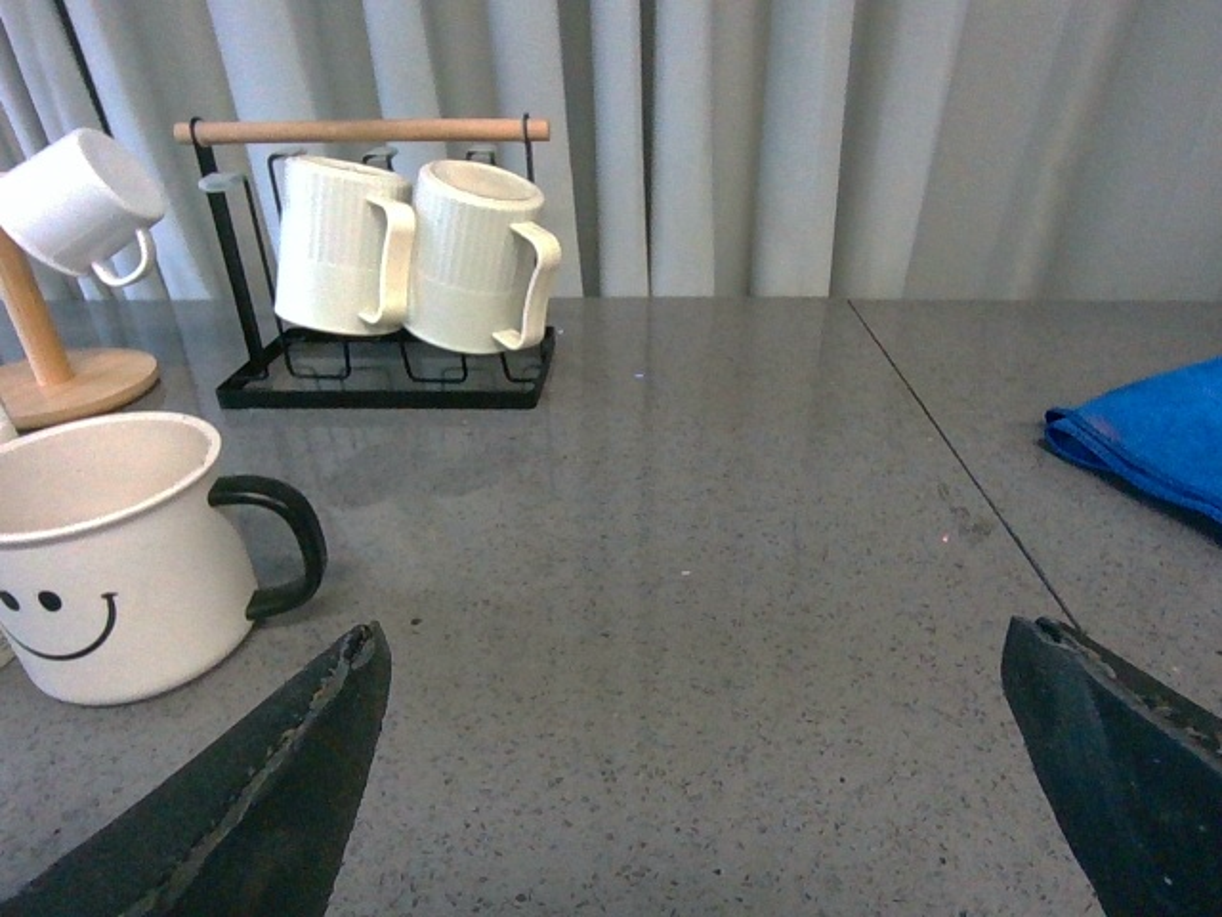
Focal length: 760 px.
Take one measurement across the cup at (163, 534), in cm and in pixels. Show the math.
True size: about 11.2 cm
Edges: (163, 413), (163, 690)
Apparent size = 690 - 413 = 277 px
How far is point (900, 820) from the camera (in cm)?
24.6
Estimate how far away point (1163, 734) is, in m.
0.073
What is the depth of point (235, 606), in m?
0.307
